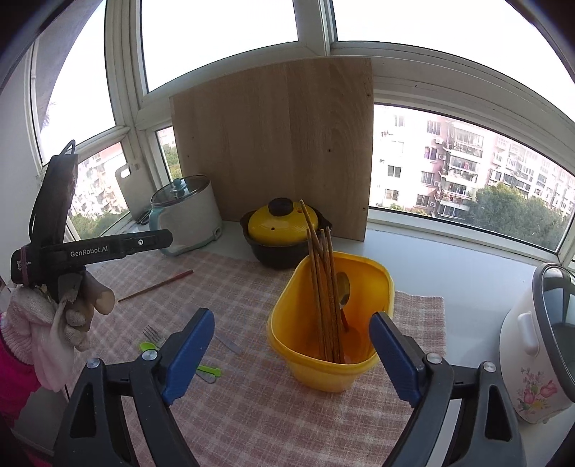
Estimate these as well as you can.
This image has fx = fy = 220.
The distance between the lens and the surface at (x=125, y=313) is 0.389 metres.
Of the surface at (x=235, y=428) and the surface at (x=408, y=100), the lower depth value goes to the surface at (x=235, y=428).
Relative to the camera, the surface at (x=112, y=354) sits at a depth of 0.305 metres.
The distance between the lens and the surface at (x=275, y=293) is 0.411 metres.
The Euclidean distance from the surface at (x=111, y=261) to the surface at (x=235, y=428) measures 0.628 metres.
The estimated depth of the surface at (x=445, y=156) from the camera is 0.400 metres.
